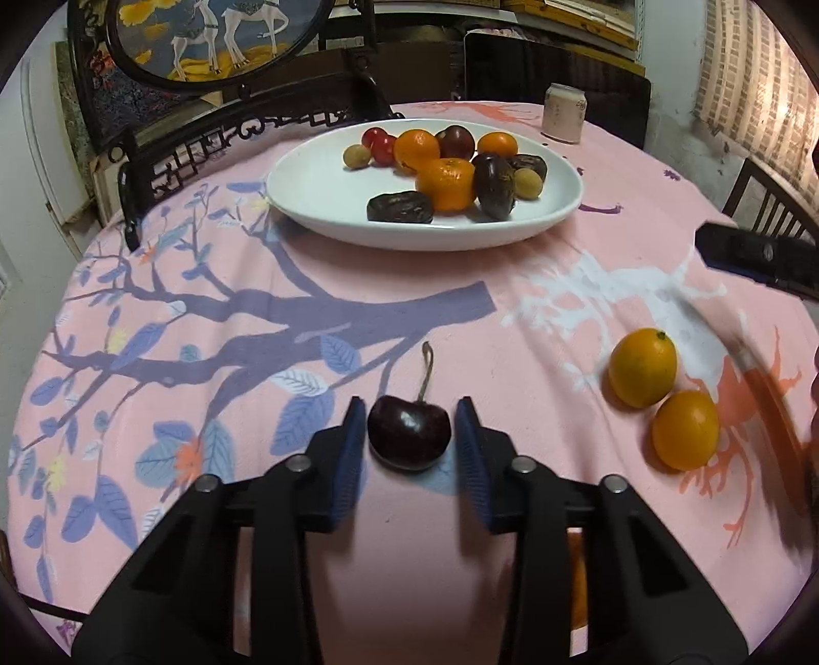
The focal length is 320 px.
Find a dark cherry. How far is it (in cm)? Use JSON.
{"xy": [410, 435], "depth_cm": 10.1}
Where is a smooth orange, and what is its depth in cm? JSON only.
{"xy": [445, 181], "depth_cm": 18.9}
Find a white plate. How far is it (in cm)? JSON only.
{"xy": [311, 185], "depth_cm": 24.2}
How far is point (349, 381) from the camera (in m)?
0.14
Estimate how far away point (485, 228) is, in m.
0.15
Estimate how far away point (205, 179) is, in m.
0.30
